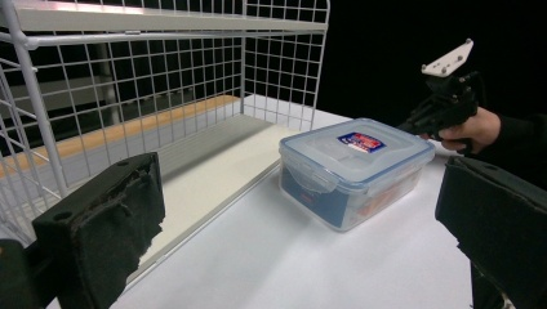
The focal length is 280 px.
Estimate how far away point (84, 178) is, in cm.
33.7
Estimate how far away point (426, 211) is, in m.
0.35
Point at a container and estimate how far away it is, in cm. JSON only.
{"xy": [354, 162], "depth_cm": 30.8}
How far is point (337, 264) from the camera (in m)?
0.27
